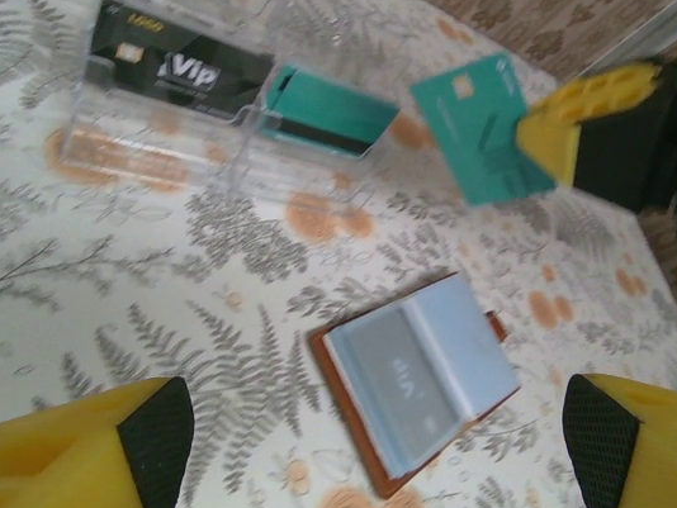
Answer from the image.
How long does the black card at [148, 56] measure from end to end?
9.3 centimeters
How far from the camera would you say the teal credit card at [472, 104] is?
25.1 centimeters
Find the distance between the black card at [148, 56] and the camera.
26.7 centimeters
